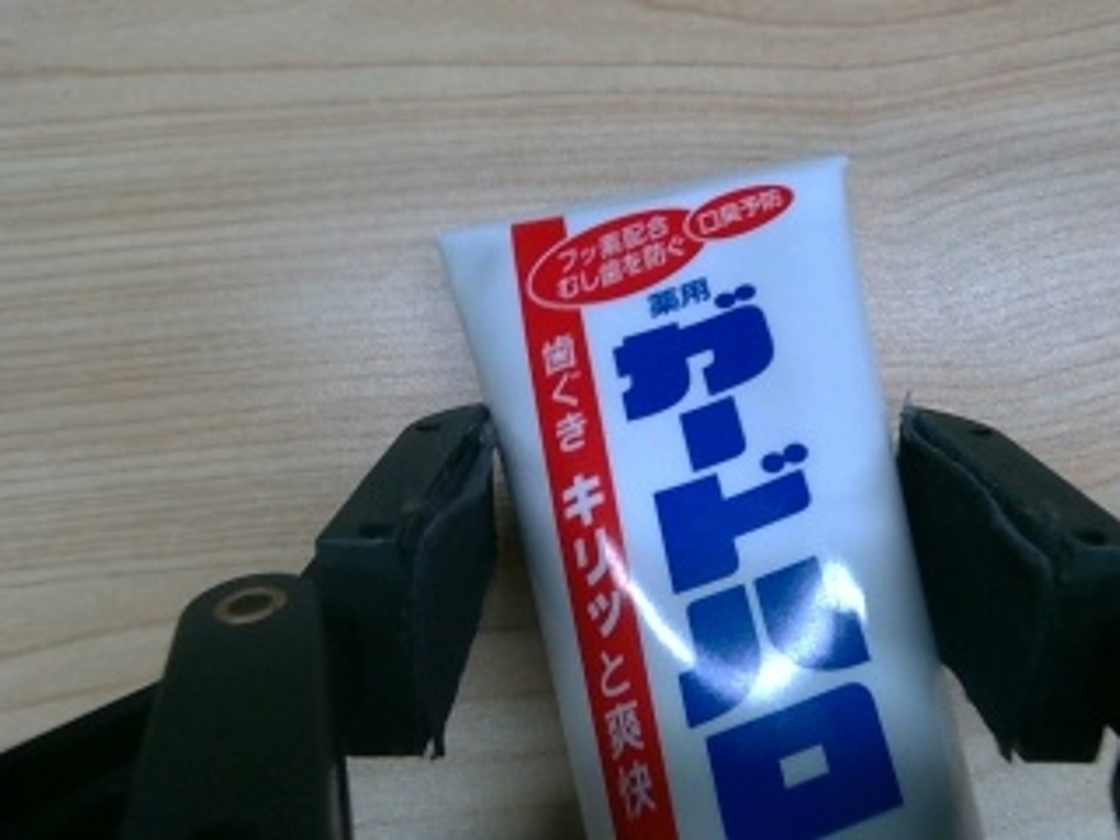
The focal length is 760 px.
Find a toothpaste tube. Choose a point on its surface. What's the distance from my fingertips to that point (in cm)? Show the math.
Where the fingertips would meet: at (684, 471), depth: about 11.4 cm
Toothpaste tube: at (719, 526), depth: about 7.3 cm
Forward = object depth - fingertip depth = 7.3 - 11.4 = -4.1 cm
Right of the fingertips: about 0.0 cm
Down from the fingertips: about 0.3 cm
Straight-line distance = sqrt(forward^2 + right^2 + down^2) = sqrt((-4.1)^2 + 0.0^2 + 0.3^2) = 4.1 cm
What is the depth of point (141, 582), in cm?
11.2
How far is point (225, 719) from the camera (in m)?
0.053
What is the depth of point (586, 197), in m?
0.124
